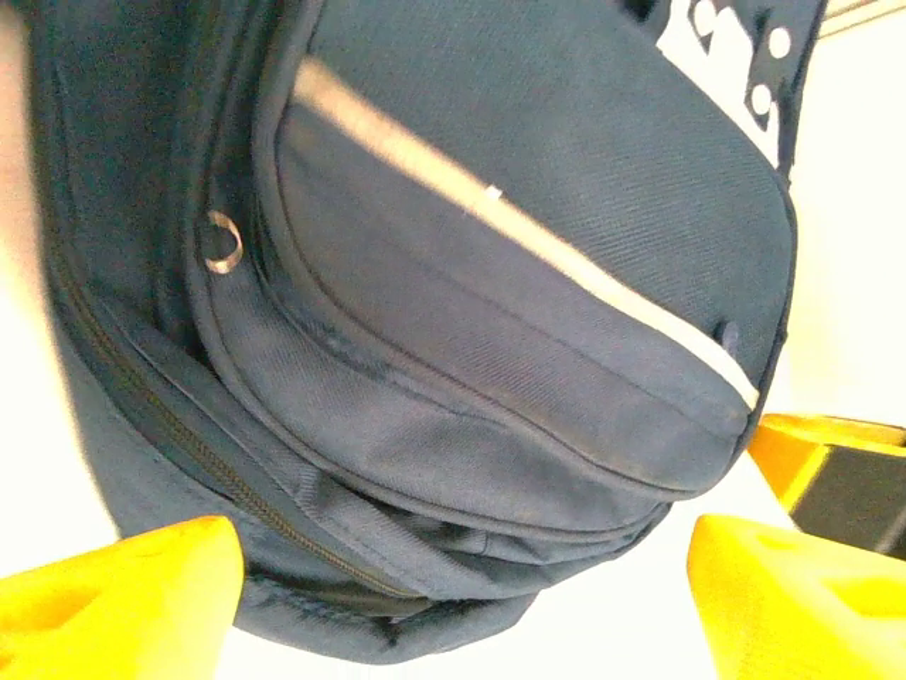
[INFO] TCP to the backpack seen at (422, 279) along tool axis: 2.9in
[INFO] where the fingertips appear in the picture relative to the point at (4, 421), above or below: Below
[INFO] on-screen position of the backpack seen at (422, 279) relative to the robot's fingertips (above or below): Above
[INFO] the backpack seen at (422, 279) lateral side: Left
